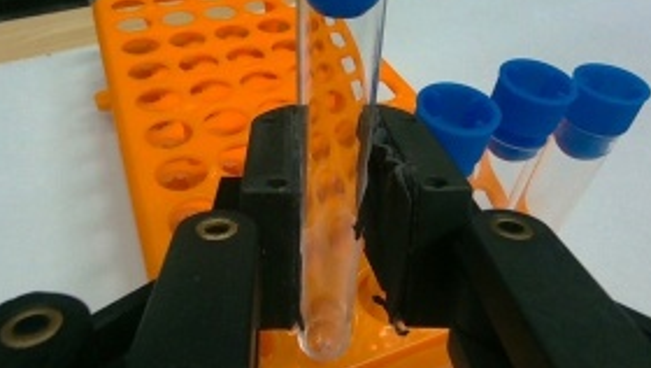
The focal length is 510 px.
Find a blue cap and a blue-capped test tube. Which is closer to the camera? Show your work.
Blue cap: pixel (459, 115), depth: about 9.4 cm
Blue-capped test tube: pixel (612, 92), depth: about 11.6 cm
Comparison: 9.4 < 11.6
Answer: blue cap
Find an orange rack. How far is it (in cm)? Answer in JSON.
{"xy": [194, 33], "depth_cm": 25.3}
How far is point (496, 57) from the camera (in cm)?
33.7
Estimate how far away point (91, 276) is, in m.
0.200
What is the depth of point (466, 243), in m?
0.072
